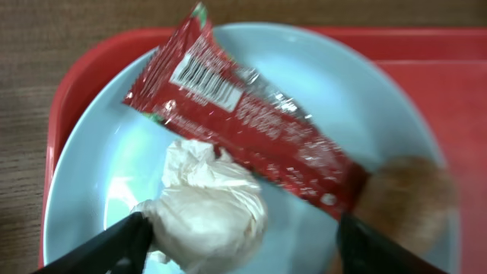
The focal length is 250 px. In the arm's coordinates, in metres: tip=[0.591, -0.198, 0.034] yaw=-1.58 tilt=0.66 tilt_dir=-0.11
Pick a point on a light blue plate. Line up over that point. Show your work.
Light blue plate: at (100, 152)
Spot straight below the gripper: (241, 225)
Gap right in the image ≈ -0.067 m
Gap up in the image ≈ 0.030 m
Image right, in the arm's axes = (cos(yaw), sin(yaw)) = (cos(-1.58), sin(-1.58)) = (-0.009, -1.000)
Image up, in the arm's axes = (-sin(yaw), cos(yaw)) = (1.000, -0.009)
Move = gap right × image right + gap up × image up = -0.067 × (-0.009, -1.000) + 0.030 × (1.000, -0.009) = (0.031, 0.067) m
Target = tip + move = (0.591, -0.198) + (0.031, 0.067) = (0.622, -0.131) m
Length of the move = √(0.031² + 0.067²) = 0.074 m
Already lined up (within 0.02 m)? 0.074 ≥ 0.02, so no
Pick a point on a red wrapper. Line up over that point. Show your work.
Red wrapper: at (243, 121)
Spot straight below the gripper: (241, 225)
Gap right in the image ≈ 0.001 m
Gap up in the image ≈ 0.045 m
Image right, in the arm's axes = (cos(yaw), sin(yaw)) = (cos(-1.58), sin(-1.58)) = (-0.009, -1.000)
Image up, in the arm's axes = (-sin(yaw), cos(yaw)) = (1.000, -0.009)
Move = gap right × image right + gap up × image up = 0.001 × (-0.009, -1.000) + 0.045 × (1.000, -0.009) = (0.045, -0.001) m
Target = tip + move = (0.591, -0.198) + (0.045, -0.001) = (0.636, -0.199) m
Length of the move = √(0.045² + (-0.001)²) = 0.045 m
Already lined up (within 0.02 m)? 0.045 ≥ 0.02, so no
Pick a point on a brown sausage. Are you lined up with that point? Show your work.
Brown sausage: at (408, 202)
Spot straight below the gripper: (241, 225)
Gap right in the image ≈ 0.071 m
Gap up in the image ≈ 0.009 m
Image right, in the arm's axes = (cos(yaw), sin(yaw)) = (cos(-1.58), sin(-1.58)) = (-0.009, -1.000)
Image up, in the arm's axes = (-sin(yaw), cos(yaw)) = (1.000, -0.009)
Move = gap right × image right + gap up × image up = 0.071 × (-0.009, -1.000) + 0.009 × (1.000, -0.009) = (0.008, -0.071) m
Target = tip + move = (0.591, -0.198) + (0.008, -0.071) = (0.599, -0.269) m
Length of the move = √(0.008² + (-0.071)²) = 0.071 m
Lined up (within 0.02 m)? 0.071 ≥ 0.02, so no
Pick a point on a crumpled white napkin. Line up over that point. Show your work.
Crumpled white napkin: at (205, 209)
Spot straight below the gripper: (241, 225)
Gap right in the image ≈ -0.014 m
Gap up in the image ≈ 0.006 m
Image right, in the arm's axes = (cos(yaw), sin(yaw)) = (cos(-1.58), sin(-1.58)) = (-0.009, -1.000)
Image up, in the arm's axes = (-sin(yaw), cos(yaw)) = (1.000, -0.009)
Move = gap right × image right + gap up × image up = -0.014 × (-0.009, -1.000) + 0.006 × (1.000, -0.009) = (0.006, 0.014) m
Target = tip + move = (0.591, -0.198) + (0.006, 0.014) = (0.597, -0.184) m
Length of the move = √(0.006² + 0.014²) = 0.015 m
Already lined up (within 0.02 m)? 0.015 < 0.02, so yes
